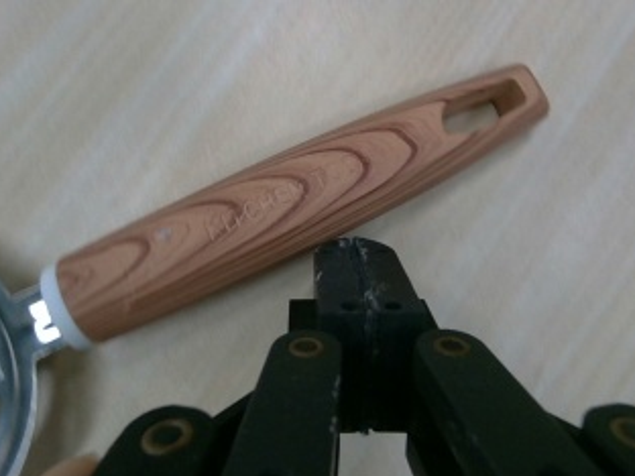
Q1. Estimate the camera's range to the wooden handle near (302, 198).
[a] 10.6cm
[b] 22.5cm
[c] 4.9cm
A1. a

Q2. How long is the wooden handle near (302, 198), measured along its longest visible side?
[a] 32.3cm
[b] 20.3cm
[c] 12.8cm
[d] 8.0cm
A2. c

